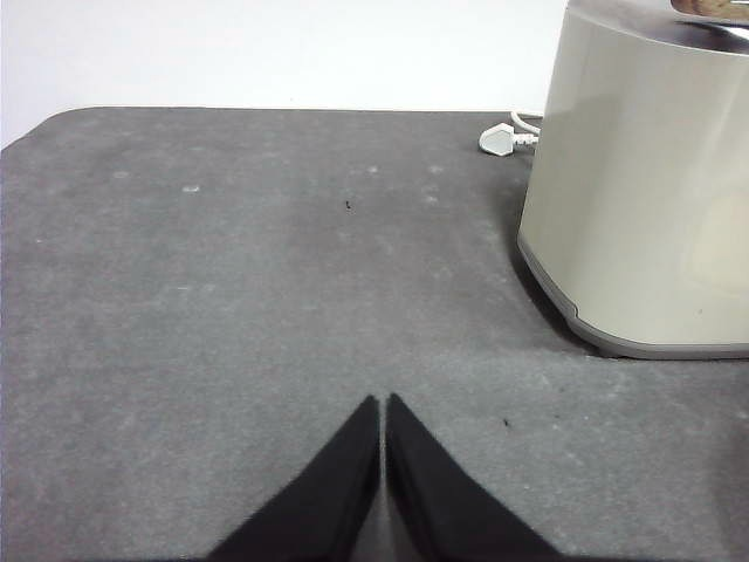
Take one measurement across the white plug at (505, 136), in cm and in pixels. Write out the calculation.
Physical size ~ 3.2 cm
Edge pixels: (501, 124), (512, 151)
Size in the image = sqrt((512 - 501)**2 + (151 - 124)**2) = 29 px
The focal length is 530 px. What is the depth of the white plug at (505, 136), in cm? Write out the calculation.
Depth = focal length * physical size / size in the image = 530 * 3.2 / 29 = 58.5 cm
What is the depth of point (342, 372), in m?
0.301
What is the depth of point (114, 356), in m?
0.306
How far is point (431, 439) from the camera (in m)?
0.097
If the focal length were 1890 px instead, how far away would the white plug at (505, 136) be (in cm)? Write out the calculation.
Depth = focal length * physical size / size in the image = 1890 * 3.2 / 29 = 208.6 cm
